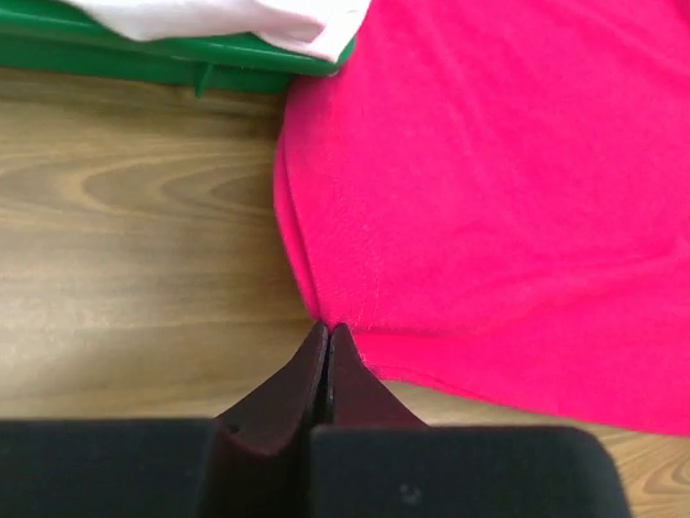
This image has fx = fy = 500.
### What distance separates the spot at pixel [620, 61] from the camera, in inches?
~16.0 inches

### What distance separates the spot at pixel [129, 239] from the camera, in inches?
~9.0 inches

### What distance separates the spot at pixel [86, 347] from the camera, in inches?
~8.4 inches

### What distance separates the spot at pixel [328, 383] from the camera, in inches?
~3.9 inches

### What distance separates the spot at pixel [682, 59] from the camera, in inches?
~17.8 inches

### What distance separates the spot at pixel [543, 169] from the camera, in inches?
~13.6 inches

